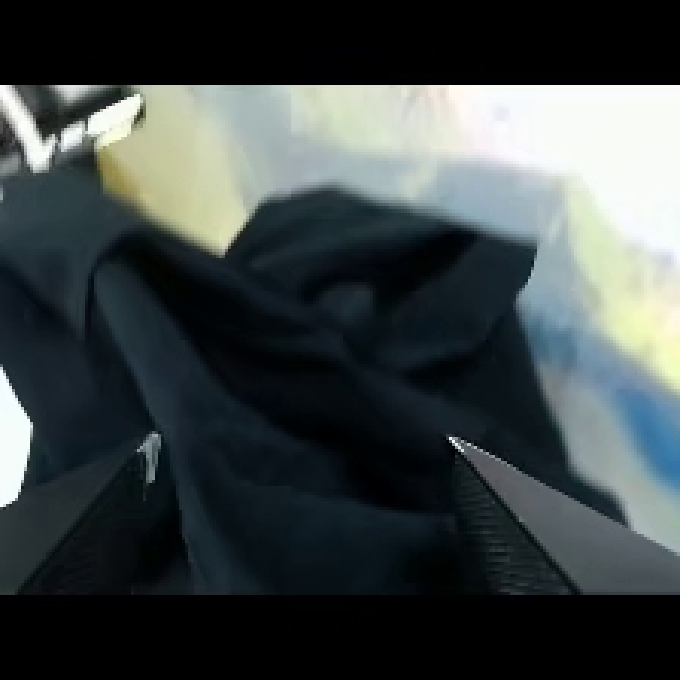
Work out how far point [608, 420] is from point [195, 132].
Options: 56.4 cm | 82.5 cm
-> 56.4 cm
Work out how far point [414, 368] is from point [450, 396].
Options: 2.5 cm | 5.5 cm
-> 2.5 cm
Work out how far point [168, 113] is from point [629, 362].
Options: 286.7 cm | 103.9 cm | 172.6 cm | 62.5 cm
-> 62.5 cm
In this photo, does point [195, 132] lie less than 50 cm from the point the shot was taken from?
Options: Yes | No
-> No
